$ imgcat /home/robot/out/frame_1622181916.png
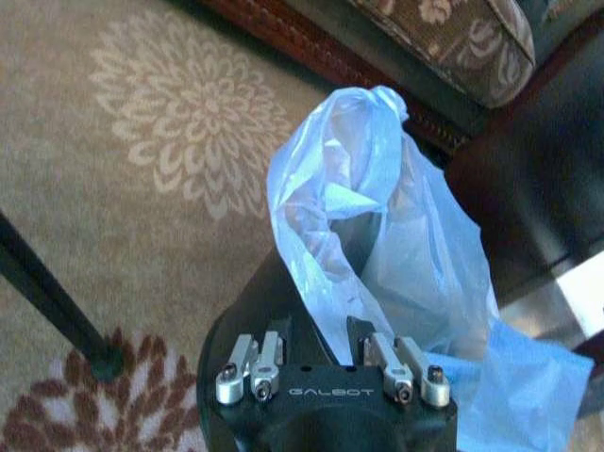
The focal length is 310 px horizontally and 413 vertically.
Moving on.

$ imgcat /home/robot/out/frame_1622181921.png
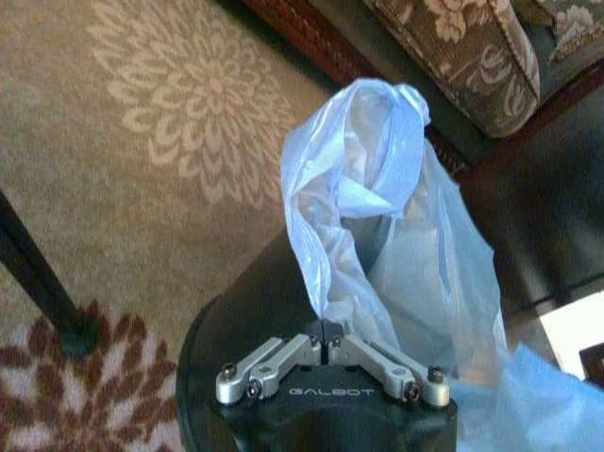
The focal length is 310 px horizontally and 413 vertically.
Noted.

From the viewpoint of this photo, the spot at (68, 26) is 476 mm away.
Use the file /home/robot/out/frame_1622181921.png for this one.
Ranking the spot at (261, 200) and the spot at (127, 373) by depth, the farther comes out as the spot at (261, 200).
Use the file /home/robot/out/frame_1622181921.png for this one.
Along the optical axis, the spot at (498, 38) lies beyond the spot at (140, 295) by 390 mm.
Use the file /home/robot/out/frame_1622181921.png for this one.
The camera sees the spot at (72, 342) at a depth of 320 mm.
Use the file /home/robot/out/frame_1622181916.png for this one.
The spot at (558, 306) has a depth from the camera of 1321 mm.
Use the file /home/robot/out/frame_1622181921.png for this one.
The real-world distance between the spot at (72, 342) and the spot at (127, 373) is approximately 66 mm.
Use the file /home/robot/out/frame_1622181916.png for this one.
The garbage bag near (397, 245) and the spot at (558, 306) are 1372 mm apart.
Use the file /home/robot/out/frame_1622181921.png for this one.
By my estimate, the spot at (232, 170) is 597 mm from the camera.
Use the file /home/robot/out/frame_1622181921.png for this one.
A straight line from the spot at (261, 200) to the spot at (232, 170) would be 72 mm long.
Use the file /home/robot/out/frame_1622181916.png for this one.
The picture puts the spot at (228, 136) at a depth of 675 mm.
